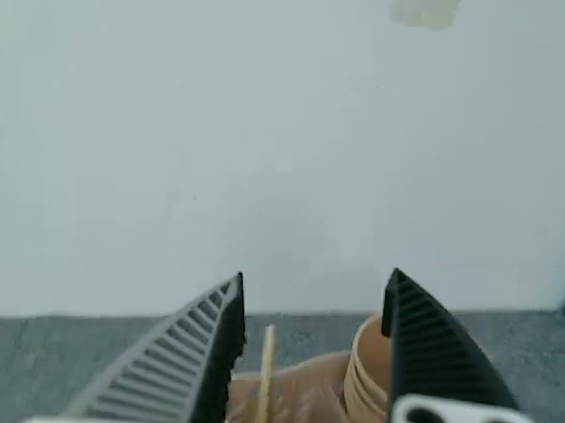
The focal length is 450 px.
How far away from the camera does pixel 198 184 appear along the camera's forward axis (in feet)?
1.515

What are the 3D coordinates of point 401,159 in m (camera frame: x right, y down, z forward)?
(0.125, -0.054, 0.471)

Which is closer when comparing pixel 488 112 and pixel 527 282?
pixel 488 112

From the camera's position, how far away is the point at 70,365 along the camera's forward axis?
446mm

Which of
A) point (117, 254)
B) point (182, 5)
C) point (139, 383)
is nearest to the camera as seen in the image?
point (139, 383)

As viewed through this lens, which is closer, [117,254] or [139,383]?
[139,383]

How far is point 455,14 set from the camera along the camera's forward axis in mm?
396

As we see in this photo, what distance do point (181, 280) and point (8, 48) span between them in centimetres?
28.2

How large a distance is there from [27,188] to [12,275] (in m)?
0.107

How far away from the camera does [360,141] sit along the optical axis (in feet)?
1.489

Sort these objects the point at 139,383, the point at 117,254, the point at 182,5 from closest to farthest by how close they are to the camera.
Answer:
the point at 139,383 → the point at 182,5 → the point at 117,254

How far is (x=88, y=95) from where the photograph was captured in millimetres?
398

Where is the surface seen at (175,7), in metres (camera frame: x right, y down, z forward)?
(-0.086, -0.164, 0.366)

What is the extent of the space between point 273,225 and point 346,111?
14.9 cm

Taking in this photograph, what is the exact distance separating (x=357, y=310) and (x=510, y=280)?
0.206 meters

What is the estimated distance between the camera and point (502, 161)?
485 mm

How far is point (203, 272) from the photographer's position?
1.724 ft

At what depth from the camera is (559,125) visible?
1.533 feet

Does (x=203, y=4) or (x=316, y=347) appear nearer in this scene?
(x=203, y=4)

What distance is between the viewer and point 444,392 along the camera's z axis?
0.262 ft

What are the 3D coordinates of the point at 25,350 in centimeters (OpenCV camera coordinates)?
(-25.2, 13.6, 45.3)

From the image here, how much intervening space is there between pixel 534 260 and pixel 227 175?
0.409 m
